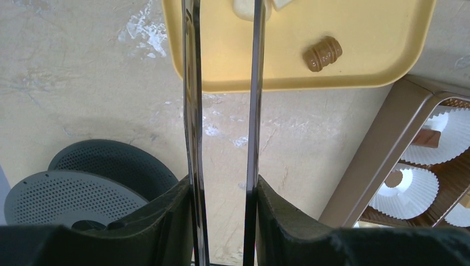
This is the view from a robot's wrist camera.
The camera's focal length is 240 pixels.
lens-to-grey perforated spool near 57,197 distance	26 cm.
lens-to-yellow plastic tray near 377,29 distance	21 cm.
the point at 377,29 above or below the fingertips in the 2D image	Above.
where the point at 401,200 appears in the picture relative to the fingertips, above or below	Below.
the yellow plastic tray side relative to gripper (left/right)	Right.
